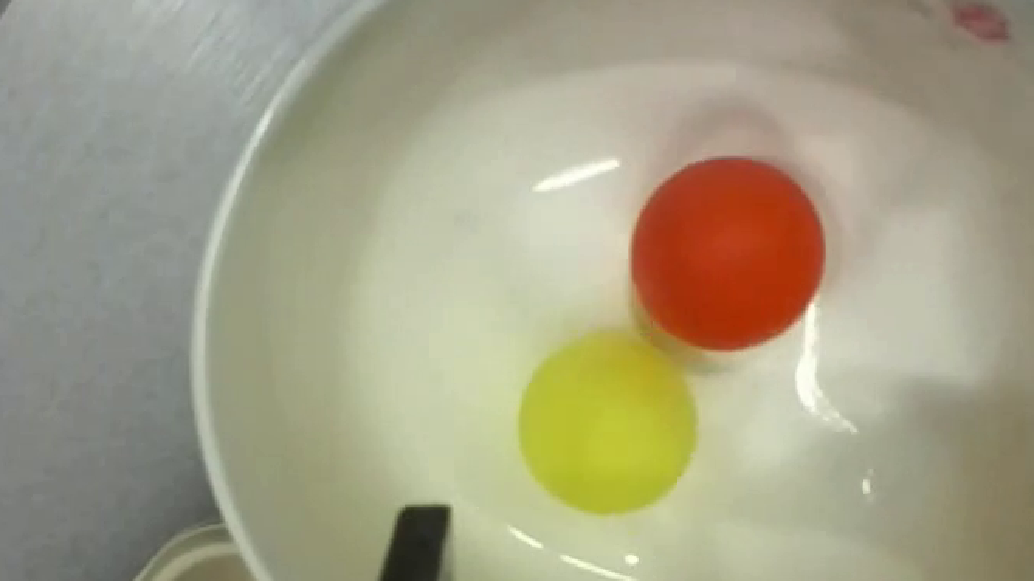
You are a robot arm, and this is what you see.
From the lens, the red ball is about 222 mm away.
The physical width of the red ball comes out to 39 mm.
